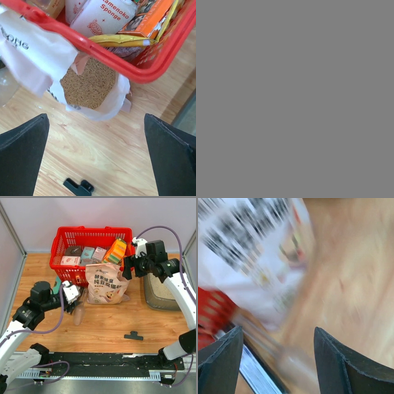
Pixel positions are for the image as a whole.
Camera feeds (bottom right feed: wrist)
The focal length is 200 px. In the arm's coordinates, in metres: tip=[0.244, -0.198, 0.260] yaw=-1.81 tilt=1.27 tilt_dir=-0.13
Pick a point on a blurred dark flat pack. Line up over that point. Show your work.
Blurred dark flat pack: pixel (262, 382)
Spot straight below the gripper: (323, 362)
Error right in the image ≈ -0.102 m
Error up in the image ≈ -0.035 m
Image right, in the arm's axes = (cos(yaw), sin(yaw)) = (cos(-1.81), sin(-1.81)) = (-0.237, -0.972)
Image up, in the arm's axes = (-sin(yaw), cos(yaw)) = (0.972, -0.237)
Move = error right * image right + error up * image up = -0.102 * (-0.237, -0.972) + (-0.035) * (0.972, -0.237) = (-0.010, 0.107) m
Target = tip + move = (0.244, -0.198) + (-0.010, 0.107) = (0.234, -0.091) m
Length of the move = sqrt((-0.010)^2 + 0.107^2) = 0.107 m
Lined up before moving (within 0.02 m)? 0.107 >= 0.02, so no
